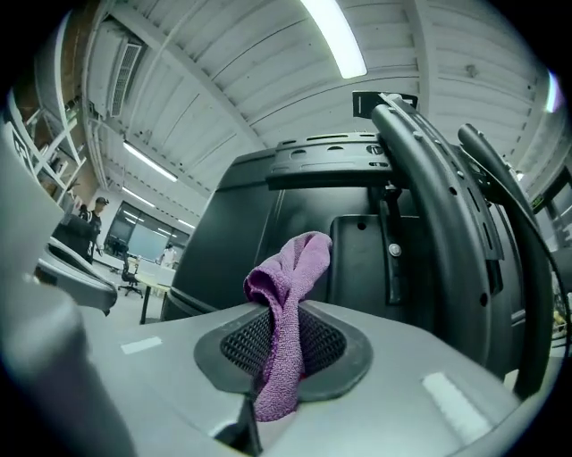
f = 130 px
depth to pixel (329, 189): 268 mm
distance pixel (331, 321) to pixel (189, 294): 320 mm
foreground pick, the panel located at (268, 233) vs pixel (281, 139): the panel located at (268, 233)
